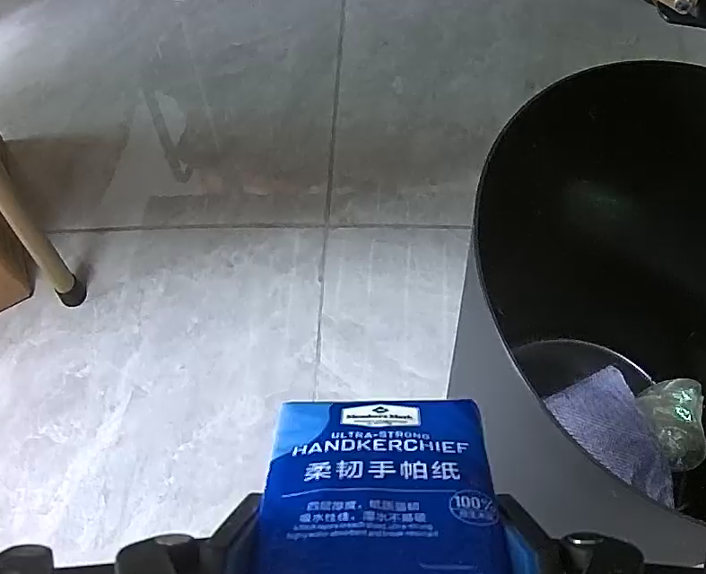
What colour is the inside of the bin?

Black

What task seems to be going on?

Moving a held tissue pack, perhaps to the bin

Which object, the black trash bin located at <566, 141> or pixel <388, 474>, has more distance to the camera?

black trash bin located at <566, 141>

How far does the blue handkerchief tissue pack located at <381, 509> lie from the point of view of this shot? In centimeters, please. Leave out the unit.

12

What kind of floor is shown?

Light grey tiled floor

